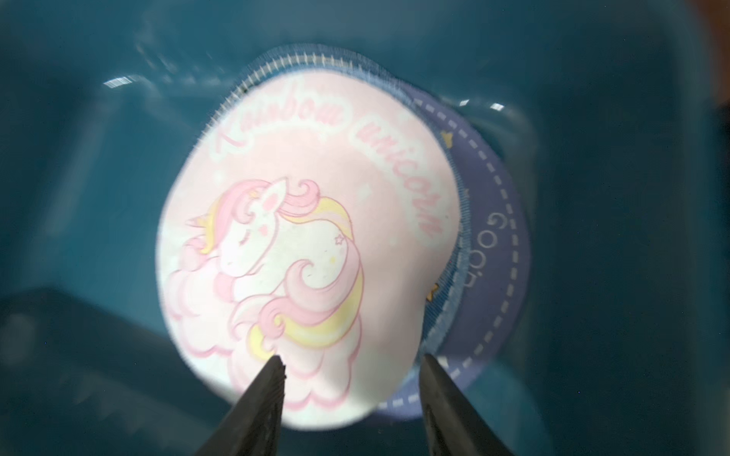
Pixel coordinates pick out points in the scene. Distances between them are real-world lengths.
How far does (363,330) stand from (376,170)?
7.6 centimetres

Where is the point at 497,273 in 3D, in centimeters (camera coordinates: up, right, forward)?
(-2.1, 6.4, 12.9)

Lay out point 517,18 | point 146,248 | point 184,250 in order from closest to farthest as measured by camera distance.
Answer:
point 517,18 → point 184,250 → point 146,248

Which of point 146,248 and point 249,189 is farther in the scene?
point 146,248

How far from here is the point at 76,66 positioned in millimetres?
179

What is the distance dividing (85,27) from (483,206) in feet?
0.909

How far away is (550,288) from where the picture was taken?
12.3cm

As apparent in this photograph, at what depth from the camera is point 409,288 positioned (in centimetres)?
12.6

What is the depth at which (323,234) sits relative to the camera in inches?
5.29

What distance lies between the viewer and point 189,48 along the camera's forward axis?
0.168m

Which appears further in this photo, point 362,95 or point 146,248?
point 146,248

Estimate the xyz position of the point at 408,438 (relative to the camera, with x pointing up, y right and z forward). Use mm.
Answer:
(-95, 21, 128)

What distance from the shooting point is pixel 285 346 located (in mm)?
127

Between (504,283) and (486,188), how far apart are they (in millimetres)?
46

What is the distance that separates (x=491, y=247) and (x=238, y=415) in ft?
0.399

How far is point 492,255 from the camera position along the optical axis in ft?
0.430

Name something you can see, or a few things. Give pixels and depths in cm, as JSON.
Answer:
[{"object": "unicorn coaster", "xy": [301, 237], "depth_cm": 13.6}]

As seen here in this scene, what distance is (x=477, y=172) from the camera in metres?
0.140
